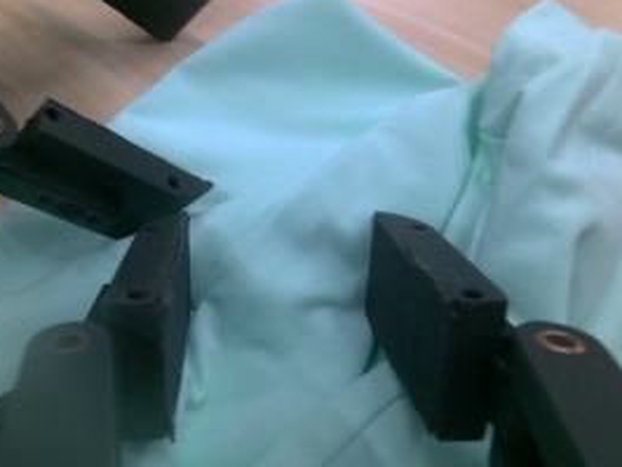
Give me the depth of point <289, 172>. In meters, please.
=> 0.124m
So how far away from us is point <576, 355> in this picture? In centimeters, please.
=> 6.6cm
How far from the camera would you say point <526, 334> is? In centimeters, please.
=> 6.9cm
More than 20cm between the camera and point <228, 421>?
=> No
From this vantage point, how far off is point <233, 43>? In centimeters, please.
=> 14.4cm
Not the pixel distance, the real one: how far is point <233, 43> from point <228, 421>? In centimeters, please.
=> 10.5cm
